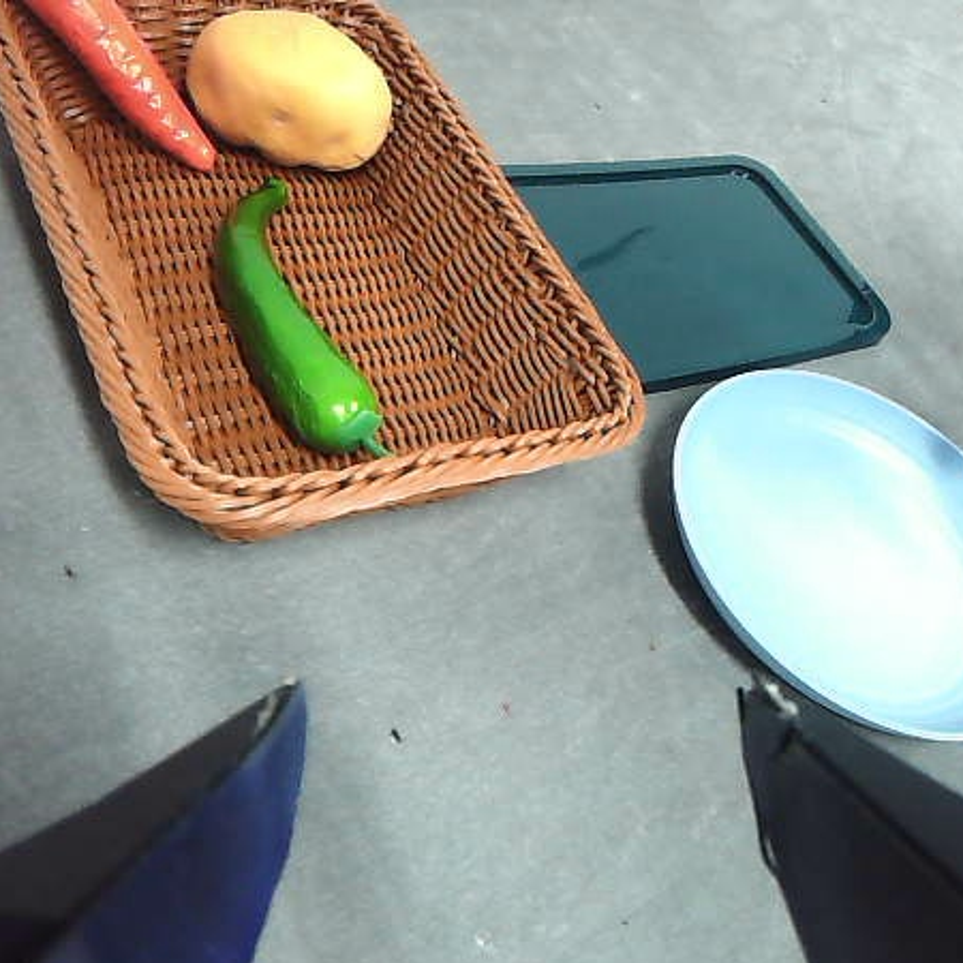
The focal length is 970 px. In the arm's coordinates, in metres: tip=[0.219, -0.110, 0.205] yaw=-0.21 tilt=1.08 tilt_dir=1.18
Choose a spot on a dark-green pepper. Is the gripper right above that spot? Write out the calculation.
Dark-green pepper: at (287, 334)
Going straight down, the gripper lands: below the image
Gap right in the image ≈ -0.048 m
Gap up in the image ≈ 0.222 m
Image right, in the arm's axes = (cos(yaw), sin(yaw)) = (cos(-0.21), sin(-0.21)) = (0.978, -0.208)
Image up, in the arm's axes = (-sin(yaw), cos(yaw)) = (0.208, 0.978)
Move = gap right × image right + gap up × image up = -0.048 × (0.978, -0.208) + 0.222 × (0.208, 0.978) = (-0.001, 0.227) m
New position = tip + move = (0.219, -0.110) + (-0.001, 0.227) = (0.218, 0.117) m
Length of the move = √((-0.001)² + 0.227²) = 0.227 m
Lined up (within 0.02 m)? 0.227 ≥ 0.02, so no
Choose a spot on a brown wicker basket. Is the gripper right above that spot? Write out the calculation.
Brown wicker basket: at (514, 277)
Going straight down, the gripper lands: below the image
Gap right in the image ≈ 0.039 m
Gap up in the image ≈ 0.283 m
Image right, in the arm's axes = (cos(yaw), sin(yaw)) = (cos(-0.21), sin(-0.21)) = (0.978, -0.208)
Image up, in the arm's axes = (-sin(yaw), cos(yaw)) = (0.208, 0.978)
Move = gap right × image right + gap up × image up = 0.039 × (0.978, -0.208) + 0.283 × (0.208, 0.978) = (0.097, 0.269) m
New position = tip + move = (0.219, -0.110) + (0.097, 0.269) = (0.316, 0.159) m
Length of the move = √(0.097² + 0.269²) = 0.286 m
Lined up (within 0.02 m)? 0.286 ≥ 0.02, so no
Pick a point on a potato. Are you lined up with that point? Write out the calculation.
Potato: at (292, 84)
Going straight down, the gripper lands: below the image
Gap right in the image ≈ -0.067 m
Gap up in the image ≈ 0.350 m
Image right, in the arm's axes = (cos(yaw), sin(yaw)) = (cos(-0.21), sin(-0.21)) = (0.978, -0.208)
Image up, in the arm's axes = (-sin(yaw), cos(yaw)) = (0.208, 0.978)
Move = gap right × image right + gap up × image up = -0.067 × (0.978, -0.208) + 0.350 × (0.208, 0.978) = (0.007, 0.356) m
New position = tip + move = (0.219, -0.110) + (0.007, 0.356) = (0.226, 0.246) m
Length of the move = √(0.007² + 0.356²) = 0.356 m
Lined up (within 0.02 m)? 0.356 ≥ 0.02, so no
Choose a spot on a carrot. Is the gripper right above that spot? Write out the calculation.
Carrot: at (120, 63)
Going straight down, the gripper lands: below the image
Gap right in the image ≈ -0.136 m
Gap up in the image ≈ 0.339 m
Image right, in the arm's axes = (cos(yaw), sin(yaw)) = (cos(-0.21), sin(-0.21)) = (0.978, -0.208)
Image up, in the arm's axes = (-sin(yaw), cos(yaw)) = (0.208, 0.978)
Move = gap right × image right + gap up × image up = -0.136 × (0.978, -0.208) + 0.339 × (0.208, 0.978) = (-0.062, 0.360) m
New position = tip + move = (0.219, -0.110) + (-0.062, 0.360) = (0.157, 0.250) m
Length of the move = √((-0.062)² + 0.360²) = 0.365 m
Lined up (within 0.02 m)? 0.365 ≥ 0.02, so no
